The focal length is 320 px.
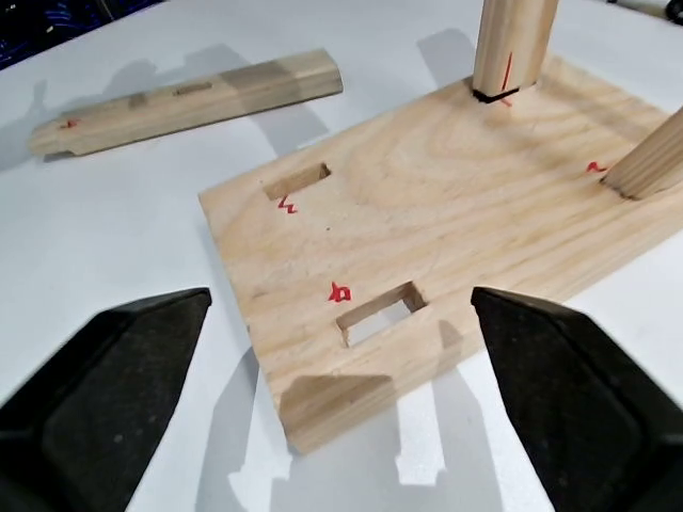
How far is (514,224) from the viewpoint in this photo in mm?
138

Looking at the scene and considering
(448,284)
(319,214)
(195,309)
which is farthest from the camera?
(319,214)

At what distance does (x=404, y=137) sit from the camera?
0.590 feet

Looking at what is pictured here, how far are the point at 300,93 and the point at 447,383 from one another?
0.745 ft

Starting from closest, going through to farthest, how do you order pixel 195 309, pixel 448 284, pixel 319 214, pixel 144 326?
1. pixel 144 326
2. pixel 195 309
3. pixel 448 284
4. pixel 319 214

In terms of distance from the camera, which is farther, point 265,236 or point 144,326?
point 265,236

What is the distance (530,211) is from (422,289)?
6.2 centimetres

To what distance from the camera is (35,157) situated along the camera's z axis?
0.836 ft

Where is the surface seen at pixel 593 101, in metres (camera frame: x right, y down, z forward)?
(0.138, -0.095, 0.176)

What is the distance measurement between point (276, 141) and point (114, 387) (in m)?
0.207

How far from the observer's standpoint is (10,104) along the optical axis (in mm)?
315

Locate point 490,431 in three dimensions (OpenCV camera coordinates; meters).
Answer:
(0.055, 0.058, 0.120)

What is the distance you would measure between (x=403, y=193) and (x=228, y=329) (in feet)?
0.350

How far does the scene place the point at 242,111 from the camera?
0.807 feet

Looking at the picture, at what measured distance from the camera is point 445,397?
0.128 m

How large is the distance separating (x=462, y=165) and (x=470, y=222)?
37 mm

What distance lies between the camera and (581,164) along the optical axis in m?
0.151

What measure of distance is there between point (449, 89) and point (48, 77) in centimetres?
41.2

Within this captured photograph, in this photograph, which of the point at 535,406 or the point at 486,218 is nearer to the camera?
the point at 535,406

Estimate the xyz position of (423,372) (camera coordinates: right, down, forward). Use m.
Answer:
(0.030, 0.036, 0.119)

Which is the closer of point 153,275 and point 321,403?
point 321,403

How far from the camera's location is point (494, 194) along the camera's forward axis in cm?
14.8

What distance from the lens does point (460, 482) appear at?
0.371 feet
